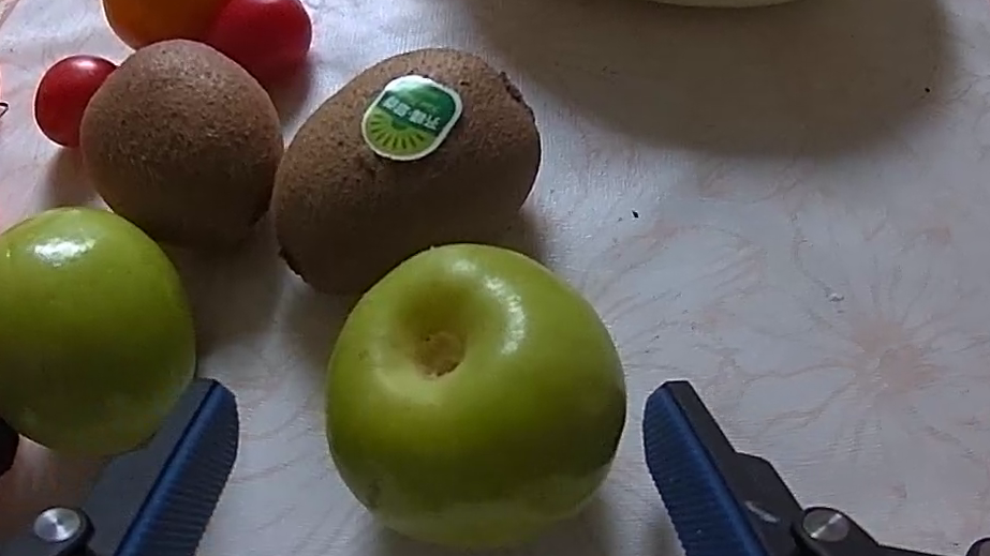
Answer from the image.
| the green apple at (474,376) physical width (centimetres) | 5 |
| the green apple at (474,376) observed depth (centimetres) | 9 |
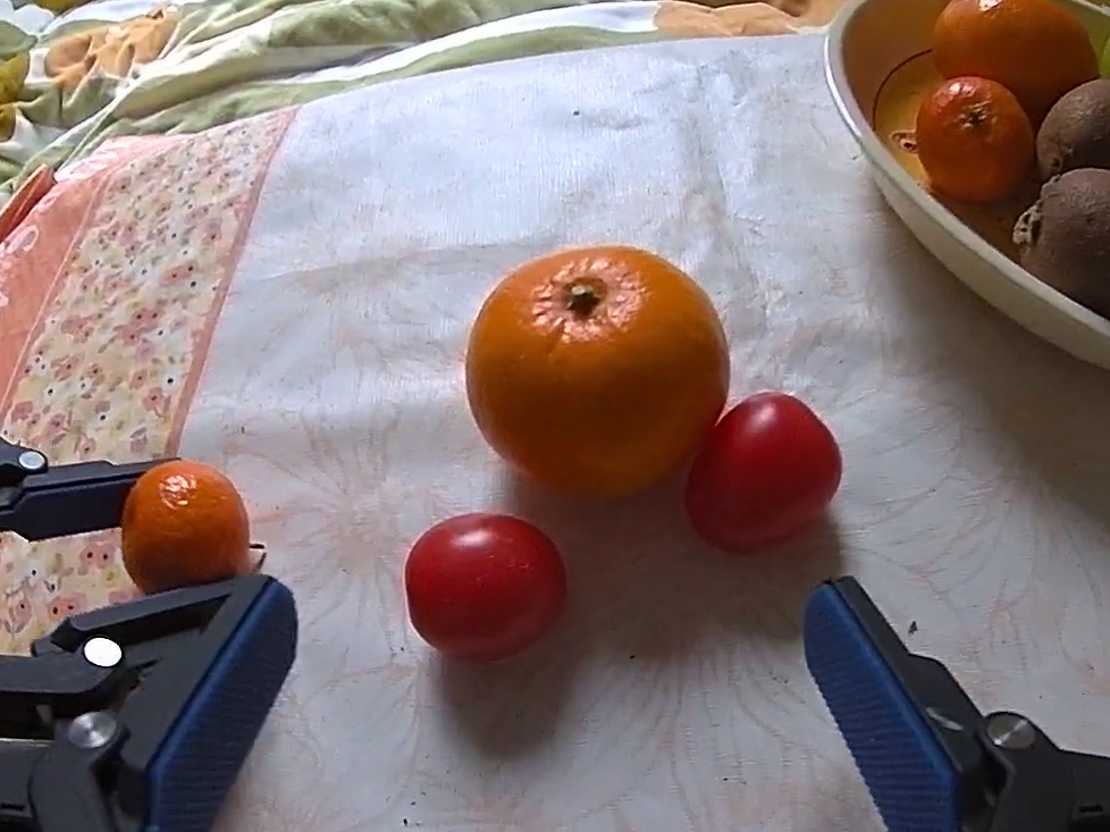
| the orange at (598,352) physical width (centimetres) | 5 |
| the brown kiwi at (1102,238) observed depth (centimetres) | 12 |
